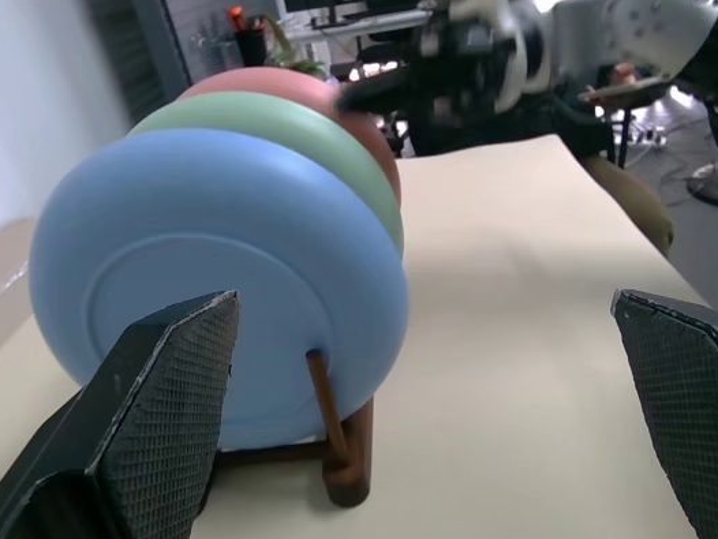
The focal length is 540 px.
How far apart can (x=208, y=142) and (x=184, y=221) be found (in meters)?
0.033

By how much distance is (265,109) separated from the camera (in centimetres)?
28.8

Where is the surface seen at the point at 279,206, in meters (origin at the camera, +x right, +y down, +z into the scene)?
(-0.032, -0.025, 0.218)

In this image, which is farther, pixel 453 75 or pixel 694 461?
pixel 453 75

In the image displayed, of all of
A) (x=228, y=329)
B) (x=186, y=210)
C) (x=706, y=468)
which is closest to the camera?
(x=706, y=468)

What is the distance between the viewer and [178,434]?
74 millimetres

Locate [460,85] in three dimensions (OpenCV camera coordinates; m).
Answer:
(0.062, -0.113, 0.326)

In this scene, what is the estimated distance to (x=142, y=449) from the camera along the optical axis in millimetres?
65

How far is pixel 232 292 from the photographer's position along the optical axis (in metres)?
0.104

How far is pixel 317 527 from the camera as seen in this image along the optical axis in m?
0.276

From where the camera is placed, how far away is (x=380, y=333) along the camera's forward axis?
25.2cm

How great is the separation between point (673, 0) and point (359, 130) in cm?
21.0

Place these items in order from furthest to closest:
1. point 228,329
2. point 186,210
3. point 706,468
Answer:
point 186,210 > point 228,329 > point 706,468

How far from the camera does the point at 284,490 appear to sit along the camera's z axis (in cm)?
30.0

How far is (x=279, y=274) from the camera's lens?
23.0 cm

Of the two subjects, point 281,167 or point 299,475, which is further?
point 299,475

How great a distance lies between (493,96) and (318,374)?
20.4cm

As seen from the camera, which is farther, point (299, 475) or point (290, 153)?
point (299, 475)

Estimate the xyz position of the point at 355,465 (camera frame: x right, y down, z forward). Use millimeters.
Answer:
(-2, 103, 283)

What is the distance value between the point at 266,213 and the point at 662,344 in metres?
0.162

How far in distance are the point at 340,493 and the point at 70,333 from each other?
154mm

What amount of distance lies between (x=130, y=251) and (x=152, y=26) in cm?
88.0

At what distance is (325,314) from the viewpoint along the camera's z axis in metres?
0.239
